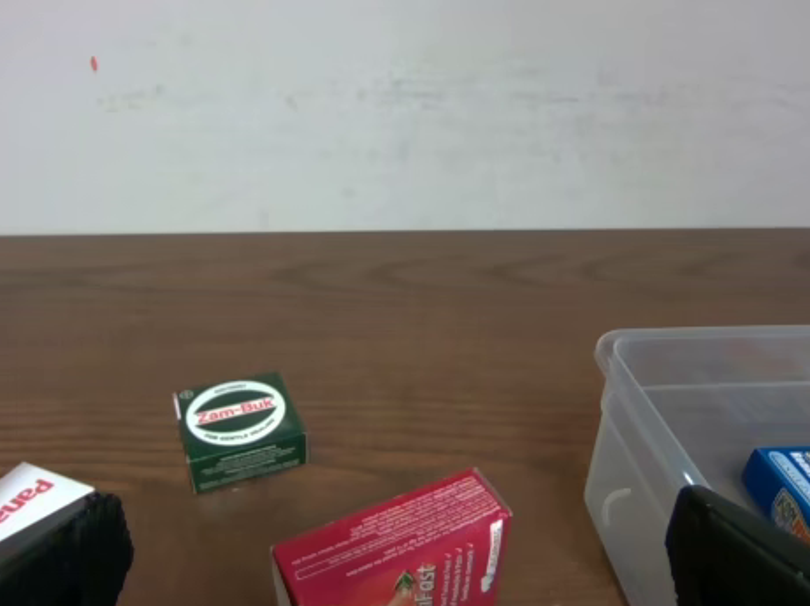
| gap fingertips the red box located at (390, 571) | 11.3 cm. |
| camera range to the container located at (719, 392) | 28.7 cm. |
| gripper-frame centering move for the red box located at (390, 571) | 0.2 cm to the right, 9.2 cm down. |
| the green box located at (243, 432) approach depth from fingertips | 18.2 cm. |
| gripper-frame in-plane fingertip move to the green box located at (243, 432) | 7.8 cm to the left, 12.3 cm down. |
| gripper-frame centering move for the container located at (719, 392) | 16.9 cm to the right, 8.8 cm down. |
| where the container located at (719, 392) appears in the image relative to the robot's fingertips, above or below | Above. |
